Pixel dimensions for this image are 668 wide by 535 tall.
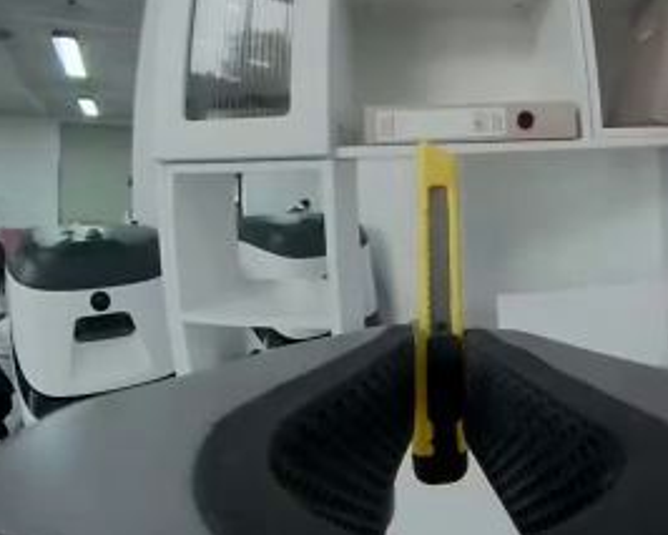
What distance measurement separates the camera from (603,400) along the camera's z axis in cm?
6.5

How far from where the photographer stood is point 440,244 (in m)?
0.112

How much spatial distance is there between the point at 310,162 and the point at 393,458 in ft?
1.598

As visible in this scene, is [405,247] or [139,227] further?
[405,247]

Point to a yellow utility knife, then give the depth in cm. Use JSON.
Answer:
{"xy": [435, 259], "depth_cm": 11.3}

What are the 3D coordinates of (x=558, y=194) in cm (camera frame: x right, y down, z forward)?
(63.4, -18.0, 94.4)

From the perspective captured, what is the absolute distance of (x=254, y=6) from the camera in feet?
1.661

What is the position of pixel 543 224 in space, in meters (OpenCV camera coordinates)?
(0.609, -0.100, 1.007)

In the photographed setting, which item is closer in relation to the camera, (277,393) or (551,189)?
(277,393)

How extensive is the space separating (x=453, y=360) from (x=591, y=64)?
1.863 feet

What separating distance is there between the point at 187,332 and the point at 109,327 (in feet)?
1.868

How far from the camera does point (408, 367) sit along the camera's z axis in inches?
4.38

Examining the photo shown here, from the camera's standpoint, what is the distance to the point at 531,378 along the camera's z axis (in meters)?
0.080

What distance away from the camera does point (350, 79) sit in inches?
25.52

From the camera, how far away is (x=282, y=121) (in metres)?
0.531

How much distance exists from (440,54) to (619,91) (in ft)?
1.261

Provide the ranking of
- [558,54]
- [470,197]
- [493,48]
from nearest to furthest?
[558,54], [493,48], [470,197]

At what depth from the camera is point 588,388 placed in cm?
7.1
